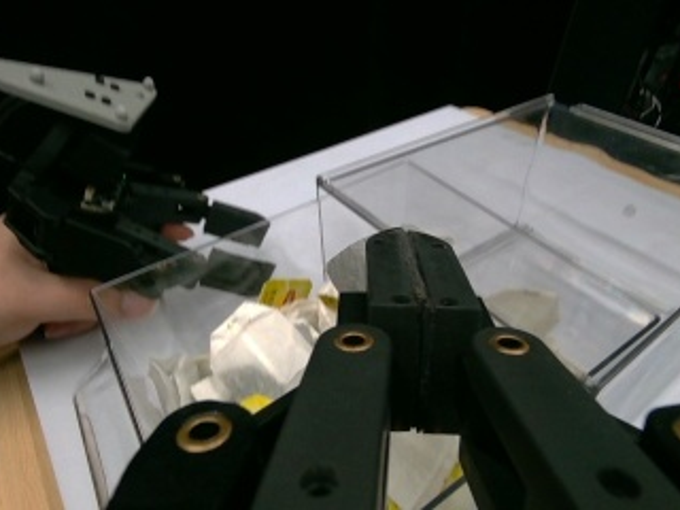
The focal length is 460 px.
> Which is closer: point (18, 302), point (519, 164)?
Point (18, 302).
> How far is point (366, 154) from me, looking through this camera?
48 centimeters.
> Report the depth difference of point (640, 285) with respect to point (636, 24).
-90 centimeters.
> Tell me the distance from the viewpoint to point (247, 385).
20 centimeters.
